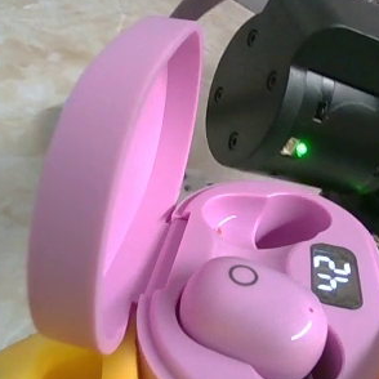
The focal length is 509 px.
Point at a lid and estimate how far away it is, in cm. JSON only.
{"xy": [110, 191], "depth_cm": 5.7}
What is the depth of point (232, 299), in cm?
6.9
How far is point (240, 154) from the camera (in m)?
0.17
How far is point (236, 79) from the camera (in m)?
0.19
